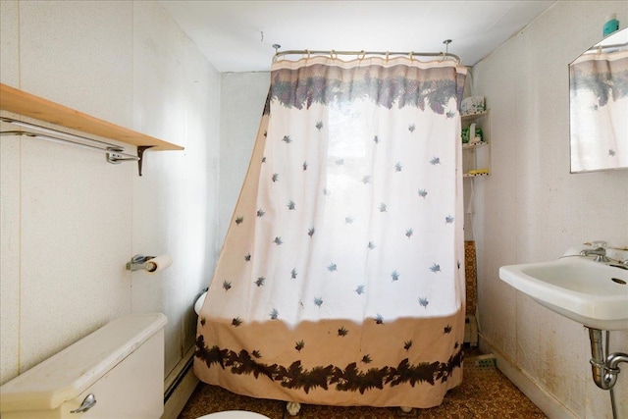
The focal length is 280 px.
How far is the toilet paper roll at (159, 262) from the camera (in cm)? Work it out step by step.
Opposite edges: (145, 268), (172, 259)
True size ≈ 12.7 cm
Size in pixels = √((172 − 145)² + (268 − 259)²) = 28 px
Distance = focal length × true size ÷ size in pixels = 280 × 12.7 ÷ 28 = 127.0 cm
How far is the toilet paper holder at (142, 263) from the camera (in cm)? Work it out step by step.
Opposite edges: (125, 265), (155, 265)
True size ≈ 13.9 cm
Size in pixels = 155 − 125 = 30 px
Distance = focal length × true size ÷ size in pixels = 280 × 13.9 ÷ 30 = 129.7 cm
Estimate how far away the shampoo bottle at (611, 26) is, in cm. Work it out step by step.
Opposite edges: (602, 30), (619, 20)
True size ≈ 8.6 cm
Size in pixels = √((619 − 602)² + (30 − 20)²) = 20 px
Distance = focal length × true size ÷ size in pixels = 280 × 8.6 ÷ 20 = 120.4 cm
